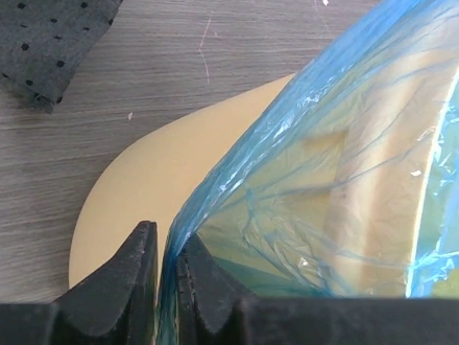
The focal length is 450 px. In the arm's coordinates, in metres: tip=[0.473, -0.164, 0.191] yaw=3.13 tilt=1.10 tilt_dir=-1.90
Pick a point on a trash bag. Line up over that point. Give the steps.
Trash bag: pixel (412, 182)
Where the gripper would land: (30, 236)
Error right in the image ≈ 0.023 m
Error up in the image ≈ 0.009 m
Image right, in the arm's axes = (cos(yaw), sin(yaw)) = (cos(3.13), sin(3.13)) = (-1.000, 0.012)
Image up, in the arm's axes = (-sin(yaw), cos(yaw)) = (-0.012, -1.000)
Move = error right × image right + error up × image up = 0.023 × (-1.000, 0.012) + 0.009 × (-0.012, -1.000) = (-0.023, -0.009) m
Target = tip + move = (0.473, -0.164) + (-0.023, -0.009) = (0.450, -0.173) m
Distance to move = √((-0.023)² + (-0.009)²) = 0.025 m
Lined up before moving (within 0.02 m)? 0.025 ≥ 0.02, so no
